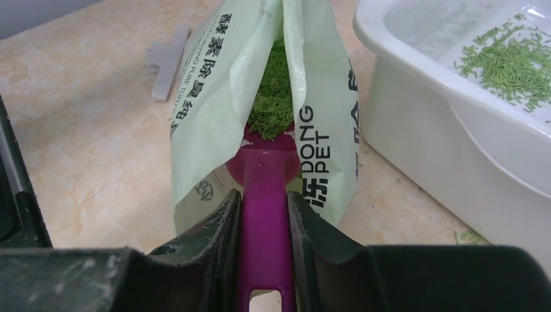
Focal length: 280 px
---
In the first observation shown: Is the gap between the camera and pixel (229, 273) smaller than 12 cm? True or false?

True.

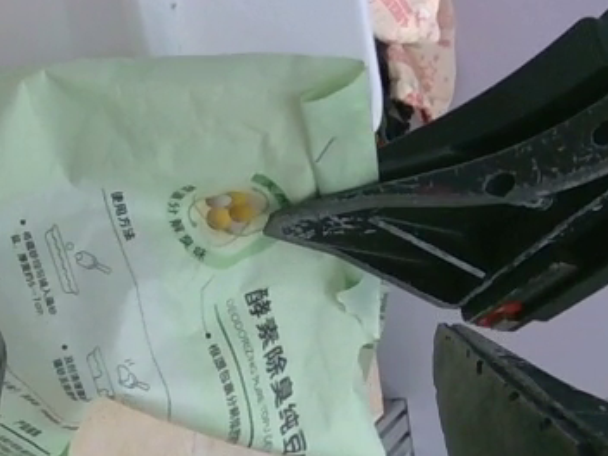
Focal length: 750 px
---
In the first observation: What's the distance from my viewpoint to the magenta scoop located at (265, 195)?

About 13.2 cm.

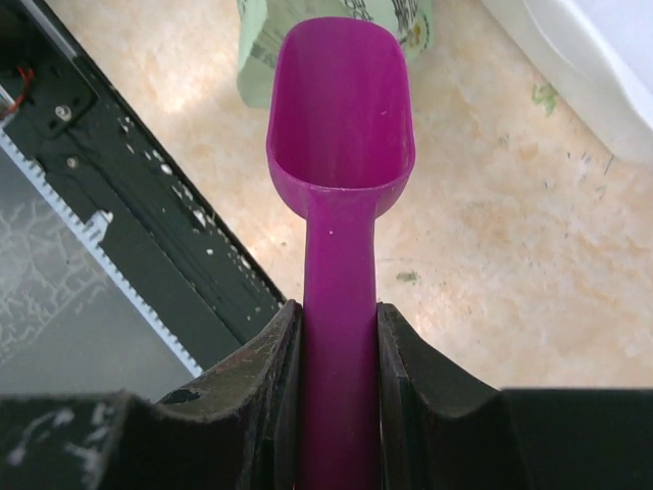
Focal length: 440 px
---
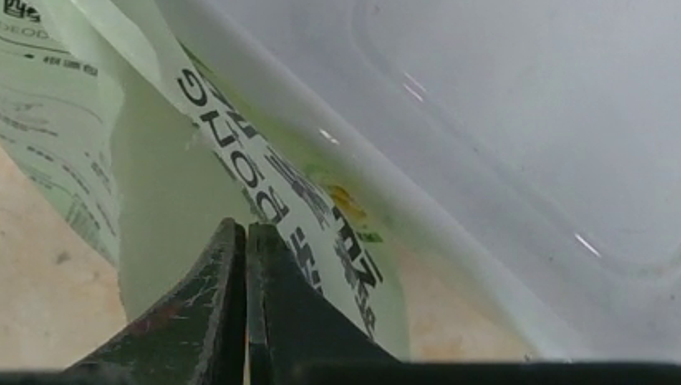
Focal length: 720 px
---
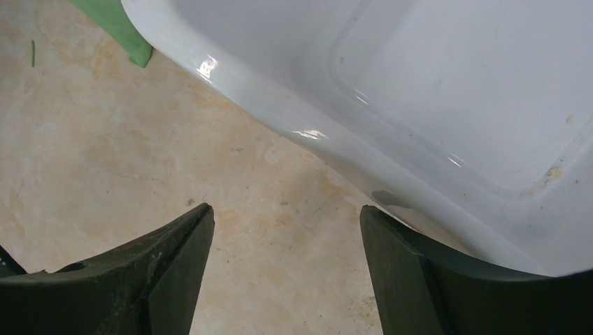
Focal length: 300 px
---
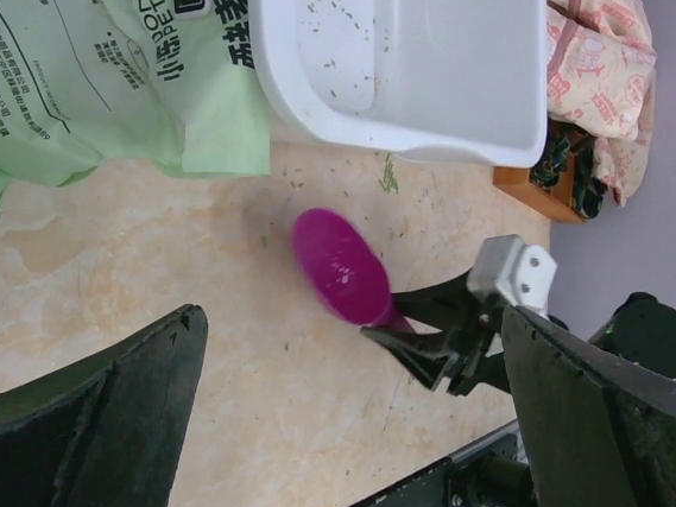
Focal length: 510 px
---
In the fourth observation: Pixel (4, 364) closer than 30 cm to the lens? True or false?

False.

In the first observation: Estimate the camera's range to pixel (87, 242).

About 27.8 cm.

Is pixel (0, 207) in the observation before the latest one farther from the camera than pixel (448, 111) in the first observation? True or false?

True.

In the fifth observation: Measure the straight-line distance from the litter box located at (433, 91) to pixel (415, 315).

About 20.0 cm.

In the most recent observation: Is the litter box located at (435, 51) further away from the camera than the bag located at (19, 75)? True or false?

True.

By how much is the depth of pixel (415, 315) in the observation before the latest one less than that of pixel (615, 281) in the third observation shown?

32.3 cm.

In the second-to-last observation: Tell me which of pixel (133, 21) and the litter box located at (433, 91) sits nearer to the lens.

Pixel (133, 21).

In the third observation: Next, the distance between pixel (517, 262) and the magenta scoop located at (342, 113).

About 30.6 cm.

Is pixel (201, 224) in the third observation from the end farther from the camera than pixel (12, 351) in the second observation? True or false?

False.

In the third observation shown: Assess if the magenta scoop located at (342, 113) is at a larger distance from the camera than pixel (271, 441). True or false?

True.

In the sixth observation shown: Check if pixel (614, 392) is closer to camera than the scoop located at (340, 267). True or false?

True.

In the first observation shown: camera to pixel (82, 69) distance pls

About 40.9 cm.

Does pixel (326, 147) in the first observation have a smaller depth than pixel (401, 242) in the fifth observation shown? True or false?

False.

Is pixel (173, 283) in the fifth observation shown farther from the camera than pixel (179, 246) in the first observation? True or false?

True.

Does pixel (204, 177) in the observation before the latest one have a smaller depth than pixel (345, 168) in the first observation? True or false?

False.

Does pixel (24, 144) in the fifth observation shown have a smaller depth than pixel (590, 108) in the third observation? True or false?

True.

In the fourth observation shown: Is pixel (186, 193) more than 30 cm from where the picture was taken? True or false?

False.

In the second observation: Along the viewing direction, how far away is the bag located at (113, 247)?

About 24.9 cm.

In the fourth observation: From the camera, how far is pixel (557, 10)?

About 35.4 cm.

